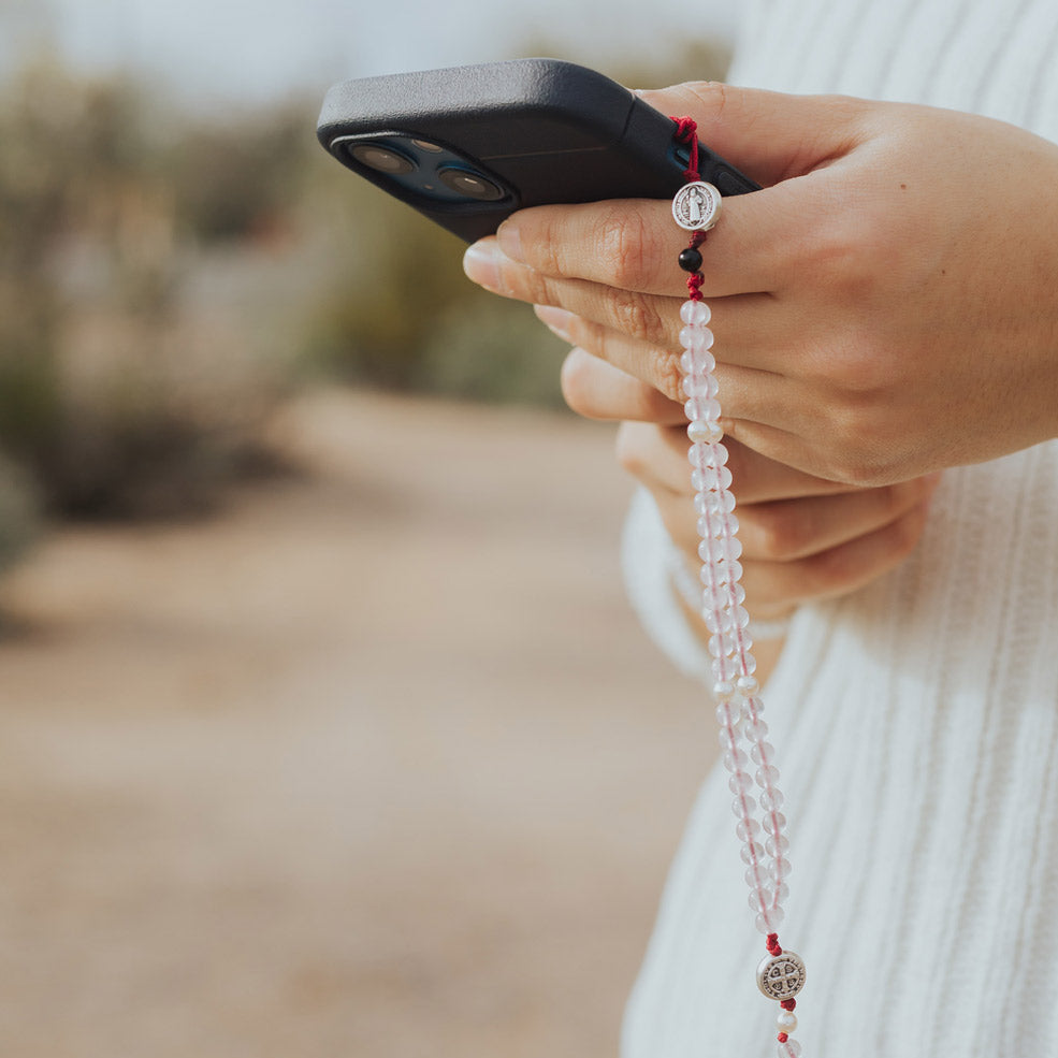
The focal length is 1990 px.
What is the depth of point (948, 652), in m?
0.522
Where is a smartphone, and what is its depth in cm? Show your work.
Pixel: (507, 140)
Edge pixels: (317, 128), (754, 186)
Size in pixels = sqrt((754 - 317)^2 + (186 - 128)^2) = 441 px
Real size ≈ 8.9 cm
Depth = focal length * real size / size in pixels = 1990 * 8.9 / 441 = 40.2 cm
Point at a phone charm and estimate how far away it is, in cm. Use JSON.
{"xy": [741, 666], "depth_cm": 43.7}
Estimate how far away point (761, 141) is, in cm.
41.6
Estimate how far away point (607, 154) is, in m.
0.398
